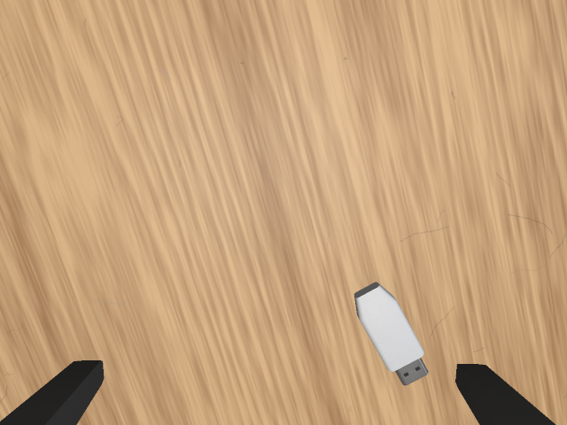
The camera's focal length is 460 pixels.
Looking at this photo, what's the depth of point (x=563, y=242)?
5.1 in.

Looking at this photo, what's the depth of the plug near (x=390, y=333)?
5.0 in.

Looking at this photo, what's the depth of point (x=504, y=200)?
5.0 in.

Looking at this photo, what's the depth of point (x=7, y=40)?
4.5 in.

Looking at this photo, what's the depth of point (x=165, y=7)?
4.5 in.

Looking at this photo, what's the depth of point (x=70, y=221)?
4.9 in.

